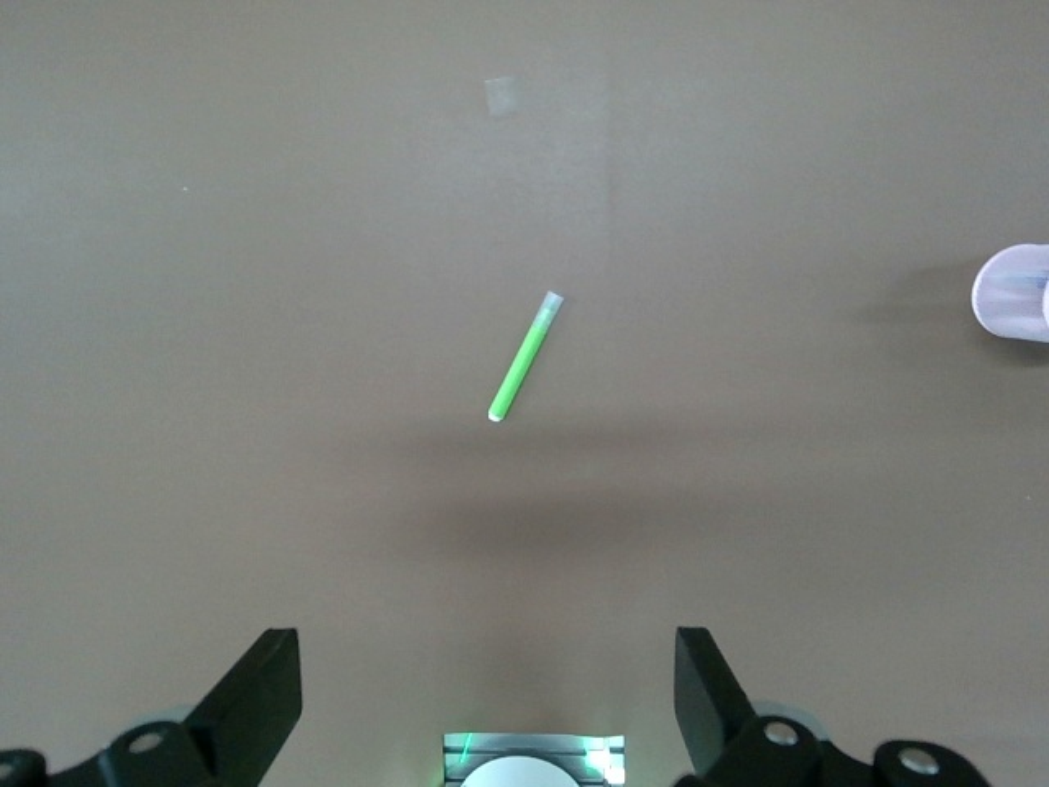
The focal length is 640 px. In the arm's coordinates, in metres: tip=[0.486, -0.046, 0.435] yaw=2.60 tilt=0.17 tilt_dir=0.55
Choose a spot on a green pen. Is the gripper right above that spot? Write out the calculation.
Green pen: pixel (525, 356)
Going straight down, the gripper lands at: (555, 354)
Gap right in the picture ≈ -0.027 m
Gap up in the picture ≈ 0.000 m
Picture right, in the arm's axes = (cos(yaw), sin(yaw)) = (cos(2.60), sin(2.60)) = (-0.857, 0.516)
Picture up, in the arm's axes = (-sin(yaw), cos(yaw)) = (-0.516, -0.857)
Move = gap right × picture right + gap up × picture up = -0.027 × (-0.857, 0.516) + 0.000 × (-0.516, -0.857) = (0.023, -0.014) m
Target = tip + move = (0.486, -0.046) + (0.023, -0.014) = (0.509, -0.060) m
Distance to move = √(0.023² + (-0.014)²) = 0.027 m
Lined up (within 0.02 m)? 0.027 ≥ 0.02, so no
